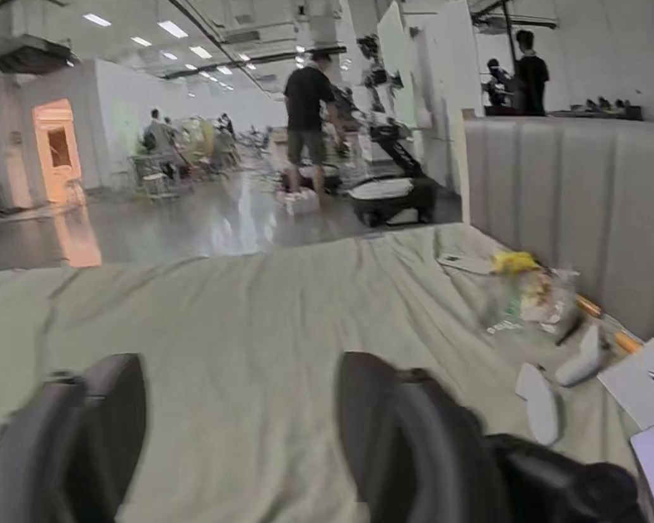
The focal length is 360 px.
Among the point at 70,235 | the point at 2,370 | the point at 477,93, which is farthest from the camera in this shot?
the point at 70,235

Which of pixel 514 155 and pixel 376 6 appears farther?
pixel 376 6

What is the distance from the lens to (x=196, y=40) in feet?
20.299

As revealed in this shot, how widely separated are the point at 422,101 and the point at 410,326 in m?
3.690

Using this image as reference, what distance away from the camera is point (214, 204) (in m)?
4.458

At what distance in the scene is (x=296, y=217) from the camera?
3.523 metres

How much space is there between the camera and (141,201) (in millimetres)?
5199

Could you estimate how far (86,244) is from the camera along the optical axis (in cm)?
325.8

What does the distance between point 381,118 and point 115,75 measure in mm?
6287

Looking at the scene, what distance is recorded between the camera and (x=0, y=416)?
0.398 metres

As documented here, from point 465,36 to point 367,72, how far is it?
0.853m

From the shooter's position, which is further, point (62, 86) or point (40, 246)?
point (62, 86)

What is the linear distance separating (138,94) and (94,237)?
4.535m

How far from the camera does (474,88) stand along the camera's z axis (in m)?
2.419

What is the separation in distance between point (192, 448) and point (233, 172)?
6574mm

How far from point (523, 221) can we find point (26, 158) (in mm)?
8426

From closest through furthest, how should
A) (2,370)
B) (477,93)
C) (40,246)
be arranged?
(2,370) < (477,93) < (40,246)

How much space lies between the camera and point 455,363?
566mm

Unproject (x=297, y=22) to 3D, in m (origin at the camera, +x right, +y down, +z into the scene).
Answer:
(-0.393, -4.956, 6.353)

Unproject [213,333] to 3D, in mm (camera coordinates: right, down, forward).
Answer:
(-227, 153, 705)

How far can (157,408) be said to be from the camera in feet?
1.623

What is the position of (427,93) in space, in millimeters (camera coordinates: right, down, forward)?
(1191, -1793, 3634)

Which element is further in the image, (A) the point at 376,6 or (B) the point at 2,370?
(A) the point at 376,6
